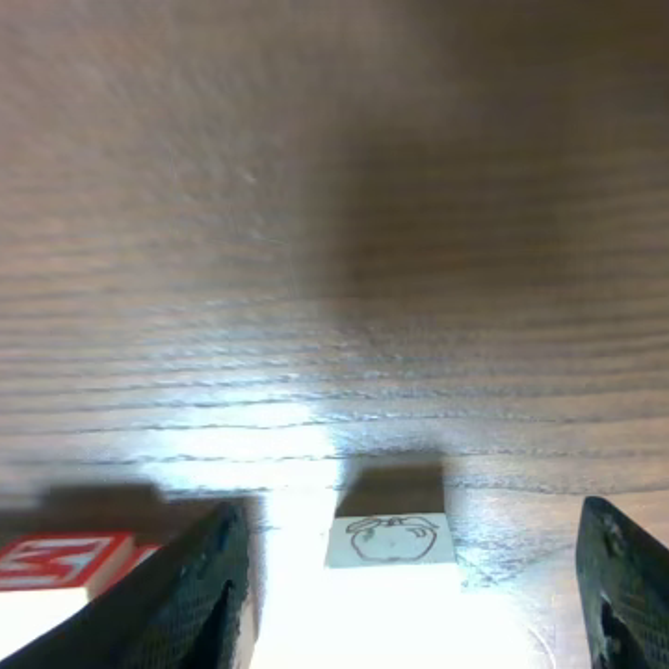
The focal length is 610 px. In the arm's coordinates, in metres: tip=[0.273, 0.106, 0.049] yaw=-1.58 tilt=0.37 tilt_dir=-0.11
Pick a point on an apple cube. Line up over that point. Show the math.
Apple cube: pixel (393, 539)
Where the gripper would land: (392, 451)
Error right in the picture ≈ -0.001 m
Error up in the picture ≈ -0.018 m
Picture right, in the arm's axes = (cos(yaw), sin(yaw)) = (cos(-1.58), sin(-1.58)) = (-0.009, -1.000)
Picture up, in the arm's axes = (-sin(yaw), cos(yaw)) = (1.000, -0.009)
Move = error right × picture right + error up × picture up = -0.001 × (-0.009, -1.000) + (-0.018) × (1.000, -0.009) = (-0.018, 0.001) m
Goal = tip + move = (0.273, 0.106) + (-0.018, 0.001) = (0.255, 0.107) m
Distance to move = √((-0.018)² + 0.001²) = 0.018 m
Already lined up (within 0.02 m)? 0.018 < 0.02, so yes
